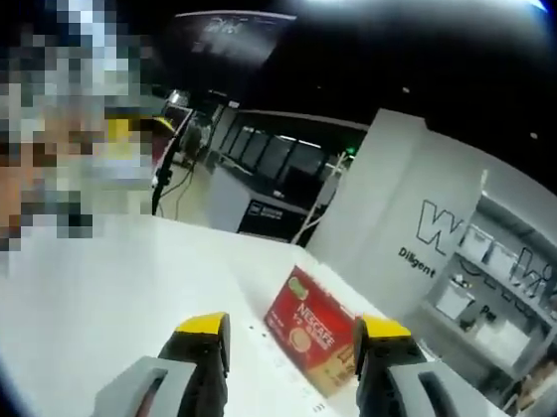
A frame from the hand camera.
* **the point at (427,179) distance from viewpoint:** 197 centimeters
* **closer: the point at (333,151) or the point at (389,203):** the point at (389,203)
* **the point at (223,179) depth (from camera):** 266 centimeters
* **sensor-to-point at (267,138) distance:** 488 centimeters
